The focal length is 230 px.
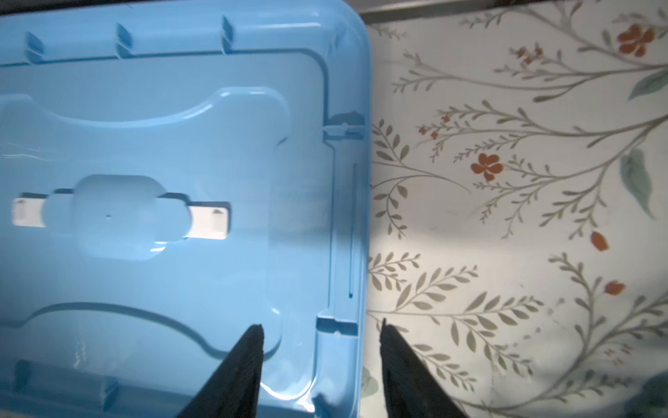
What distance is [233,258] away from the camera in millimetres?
146

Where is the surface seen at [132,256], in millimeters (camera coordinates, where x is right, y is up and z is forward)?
(-126, -33, 156)

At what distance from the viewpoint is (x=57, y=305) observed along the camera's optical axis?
0.540 ft

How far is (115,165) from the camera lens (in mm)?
158

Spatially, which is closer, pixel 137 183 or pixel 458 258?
pixel 458 258

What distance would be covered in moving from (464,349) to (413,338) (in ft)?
0.092

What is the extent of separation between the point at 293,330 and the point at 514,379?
0.125 m

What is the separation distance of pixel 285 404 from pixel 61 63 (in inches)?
10.32

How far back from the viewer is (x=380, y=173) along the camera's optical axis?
140 mm

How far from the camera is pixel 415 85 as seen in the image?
137 mm

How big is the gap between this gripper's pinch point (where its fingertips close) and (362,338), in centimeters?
5.2

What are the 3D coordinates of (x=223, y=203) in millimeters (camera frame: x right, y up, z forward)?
(-62, 0, 147)

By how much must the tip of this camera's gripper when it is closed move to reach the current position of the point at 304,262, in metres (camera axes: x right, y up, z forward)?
(-0.009, 0.018, 0.045)

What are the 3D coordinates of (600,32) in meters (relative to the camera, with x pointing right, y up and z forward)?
(0.148, 0.085, 0.124)

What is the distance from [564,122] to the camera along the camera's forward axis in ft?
0.414

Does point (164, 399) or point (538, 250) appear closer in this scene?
point (538, 250)

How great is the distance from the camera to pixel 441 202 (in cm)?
13.5

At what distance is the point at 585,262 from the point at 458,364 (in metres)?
0.085

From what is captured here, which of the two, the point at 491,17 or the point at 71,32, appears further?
the point at 71,32

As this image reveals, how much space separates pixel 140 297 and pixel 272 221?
103 millimetres

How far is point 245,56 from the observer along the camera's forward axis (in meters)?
0.145

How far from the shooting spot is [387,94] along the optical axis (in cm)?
14.0

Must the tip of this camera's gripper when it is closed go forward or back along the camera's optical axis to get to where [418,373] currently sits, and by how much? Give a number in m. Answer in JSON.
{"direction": "back", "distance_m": 0.027}

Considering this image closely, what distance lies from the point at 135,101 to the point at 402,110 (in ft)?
0.566

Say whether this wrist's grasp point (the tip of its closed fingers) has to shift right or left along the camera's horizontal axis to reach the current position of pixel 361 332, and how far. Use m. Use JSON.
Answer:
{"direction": "right", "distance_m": 0.024}
